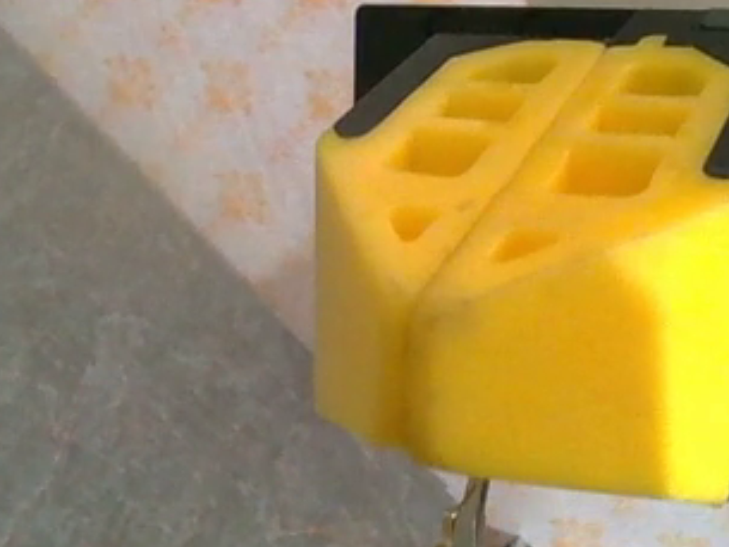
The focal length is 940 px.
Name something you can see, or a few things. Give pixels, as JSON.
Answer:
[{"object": "key", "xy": [462, 538]}]

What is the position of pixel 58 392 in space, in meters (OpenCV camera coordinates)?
(-0.176, 0.069, 0.562)

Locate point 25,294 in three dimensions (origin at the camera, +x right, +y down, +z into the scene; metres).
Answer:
(-0.209, 0.013, 0.603)

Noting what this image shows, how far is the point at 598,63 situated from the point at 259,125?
72.9 cm

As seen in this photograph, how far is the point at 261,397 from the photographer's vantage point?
27.77 inches

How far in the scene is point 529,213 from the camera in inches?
3.30

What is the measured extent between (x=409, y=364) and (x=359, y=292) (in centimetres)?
1.1

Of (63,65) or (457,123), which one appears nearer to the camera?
(457,123)

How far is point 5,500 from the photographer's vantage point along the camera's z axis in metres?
0.482

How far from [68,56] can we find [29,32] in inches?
1.68

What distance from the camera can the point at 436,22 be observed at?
0.147 m

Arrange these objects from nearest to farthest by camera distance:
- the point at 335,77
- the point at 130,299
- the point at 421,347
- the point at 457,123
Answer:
1. the point at 421,347
2. the point at 457,123
3. the point at 130,299
4. the point at 335,77

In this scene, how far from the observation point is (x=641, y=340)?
0.261 ft

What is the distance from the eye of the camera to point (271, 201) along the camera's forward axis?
836mm

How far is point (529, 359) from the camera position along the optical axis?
78mm

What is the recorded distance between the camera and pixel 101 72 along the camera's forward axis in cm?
86.1

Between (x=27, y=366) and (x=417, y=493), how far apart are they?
0.334 meters

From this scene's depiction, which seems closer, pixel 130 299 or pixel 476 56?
pixel 476 56
